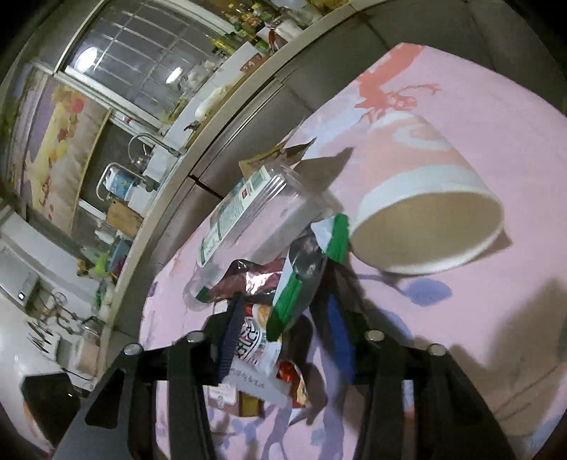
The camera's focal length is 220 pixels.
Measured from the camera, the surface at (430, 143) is 3 inches away.
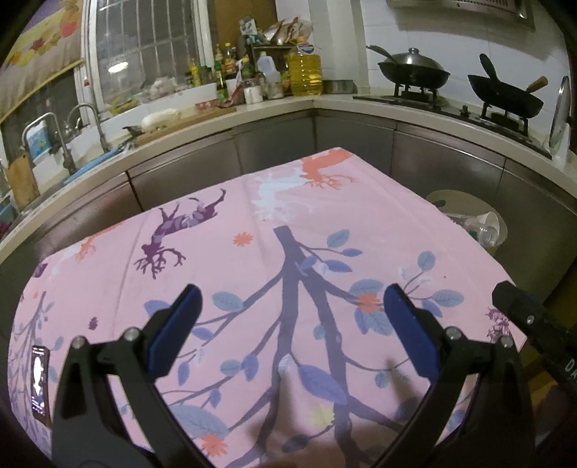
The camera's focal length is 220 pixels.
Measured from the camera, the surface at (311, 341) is 8 inches away.
